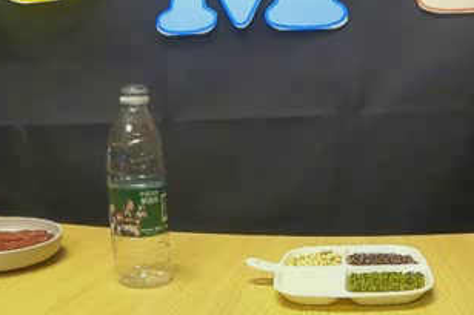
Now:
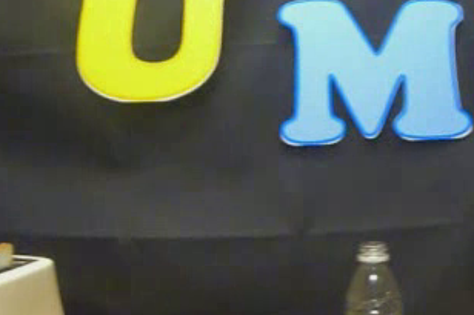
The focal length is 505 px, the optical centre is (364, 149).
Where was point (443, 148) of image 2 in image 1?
[317, 39]
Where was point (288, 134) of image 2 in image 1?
[163, 25]
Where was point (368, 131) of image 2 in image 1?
[239, 21]
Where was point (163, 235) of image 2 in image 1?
[48, 126]
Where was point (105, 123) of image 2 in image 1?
[14, 28]
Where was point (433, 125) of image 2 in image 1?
[306, 15]
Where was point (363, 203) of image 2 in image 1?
[231, 92]
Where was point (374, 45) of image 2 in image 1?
out of view
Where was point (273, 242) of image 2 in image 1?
hidden
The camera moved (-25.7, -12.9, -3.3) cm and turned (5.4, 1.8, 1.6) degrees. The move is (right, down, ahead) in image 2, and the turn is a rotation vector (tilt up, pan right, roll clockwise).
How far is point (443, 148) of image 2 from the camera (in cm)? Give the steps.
Same point in image 1: (317, 39)
Lens distortion: too large to triangulate
Depth ≈ 87.9 cm
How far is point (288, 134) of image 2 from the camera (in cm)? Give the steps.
Same point in image 1: (163, 25)
Lens distortion: too large to triangulate
Depth ≈ 85.2 cm
